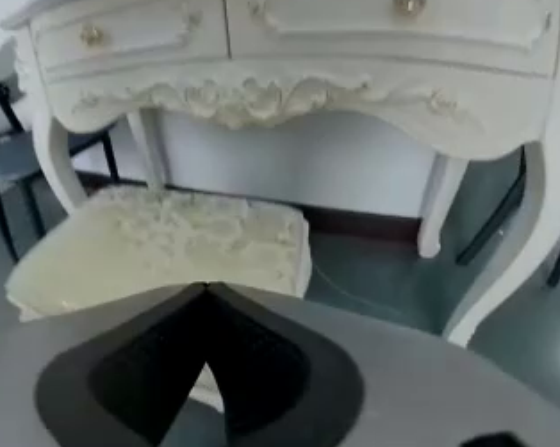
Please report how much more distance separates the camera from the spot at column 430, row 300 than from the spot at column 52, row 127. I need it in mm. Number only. 277
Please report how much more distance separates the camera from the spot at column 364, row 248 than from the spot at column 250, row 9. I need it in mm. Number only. 581
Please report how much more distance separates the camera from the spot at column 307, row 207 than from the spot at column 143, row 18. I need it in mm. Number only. 594
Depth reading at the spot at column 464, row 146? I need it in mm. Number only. 251
